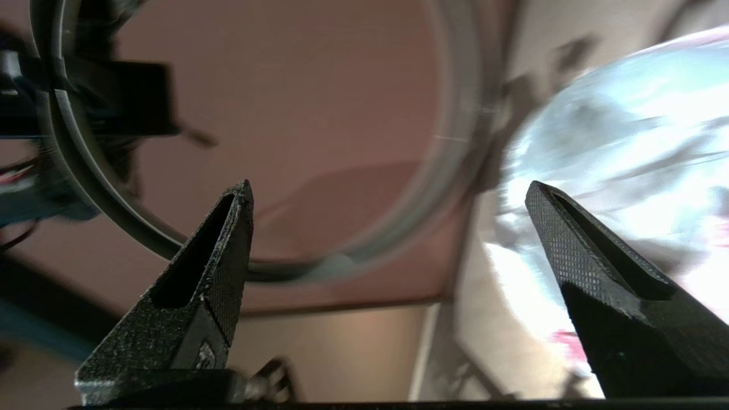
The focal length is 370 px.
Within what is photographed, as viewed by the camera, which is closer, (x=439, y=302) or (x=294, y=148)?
(x=294, y=148)

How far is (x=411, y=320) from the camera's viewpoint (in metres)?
0.910

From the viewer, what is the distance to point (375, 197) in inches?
30.43

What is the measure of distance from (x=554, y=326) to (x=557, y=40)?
0.522 metres

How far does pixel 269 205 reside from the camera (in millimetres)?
692

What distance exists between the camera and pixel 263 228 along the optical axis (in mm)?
703

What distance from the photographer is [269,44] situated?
605 mm

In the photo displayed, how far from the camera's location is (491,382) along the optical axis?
75.4 centimetres

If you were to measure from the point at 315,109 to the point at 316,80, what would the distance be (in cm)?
5.1

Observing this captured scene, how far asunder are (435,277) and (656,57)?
71.2 centimetres

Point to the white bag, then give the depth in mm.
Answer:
[627, 114], 289 mm

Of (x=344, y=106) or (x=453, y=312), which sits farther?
(x=453, y=312)

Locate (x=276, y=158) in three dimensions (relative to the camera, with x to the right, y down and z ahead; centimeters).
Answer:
(-16.5, -8.4, 66.9)

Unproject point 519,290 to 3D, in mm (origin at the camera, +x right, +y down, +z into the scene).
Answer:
(150, 84, 359)

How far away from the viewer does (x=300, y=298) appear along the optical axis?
782 mm

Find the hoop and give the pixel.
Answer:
[455, 114]

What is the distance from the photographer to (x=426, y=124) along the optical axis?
30.02 inches

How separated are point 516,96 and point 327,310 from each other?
23.24 inches

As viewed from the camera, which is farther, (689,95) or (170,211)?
(170,211)
